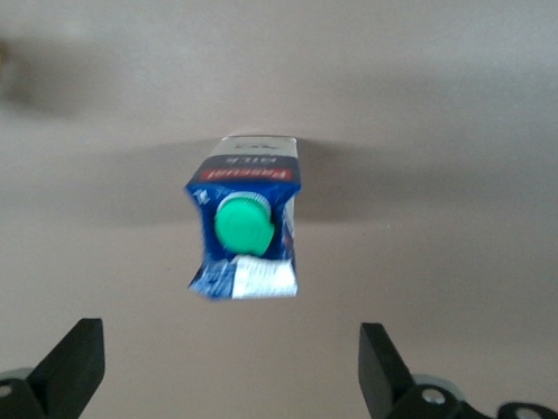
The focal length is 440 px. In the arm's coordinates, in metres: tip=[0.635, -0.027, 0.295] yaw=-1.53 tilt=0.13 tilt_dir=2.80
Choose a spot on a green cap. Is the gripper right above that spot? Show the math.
Green cap: at (245, 228)
Where the gripper would land: (249, 254)
Error right in the picture ≈ -0.002 m
Error up in the picture ≈ 0.016 m
Picture right, in the arm's axes = (cos(yaw), sin(yaw)) = (cos(-1.53), sin(-1.53)) = (0.041, -0.999)
Picture up, in the arm's axes = (-sin(yaw), cos(yaw)) = (0.999, 0.041)
Move = error right × picture right + error up × picture up = -0.002 × (0.041, -0.999) + 0.016 × (0.999, 0.041) = (0.016, 0.003) m
New position = tip + move = (0.635, -0.027) + (0.016, 0.003) = (0.651, -0.024) m
Length of the move = √(0.016² + 0.003²) = 0.016 m
Lined up (within 0.02 m)? 0.016 < 0.02, so yes
